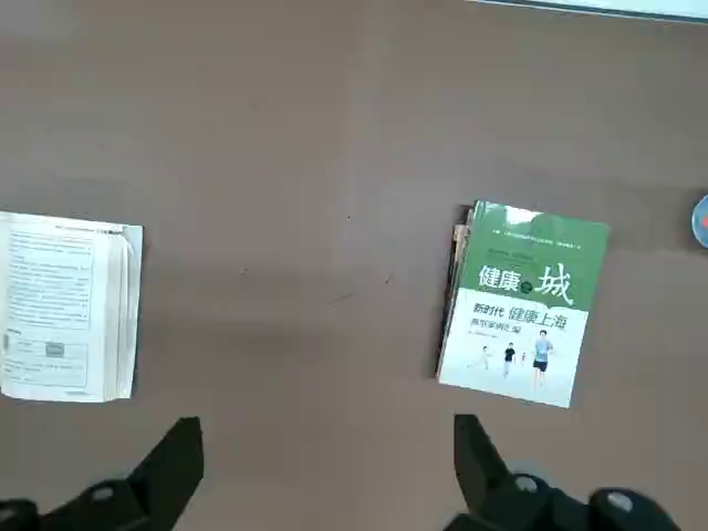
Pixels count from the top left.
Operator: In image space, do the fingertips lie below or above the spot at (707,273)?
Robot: below
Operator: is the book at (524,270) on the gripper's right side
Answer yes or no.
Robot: yes
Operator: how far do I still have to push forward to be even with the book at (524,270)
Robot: 38.9 cm
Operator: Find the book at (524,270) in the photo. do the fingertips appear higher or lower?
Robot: lower
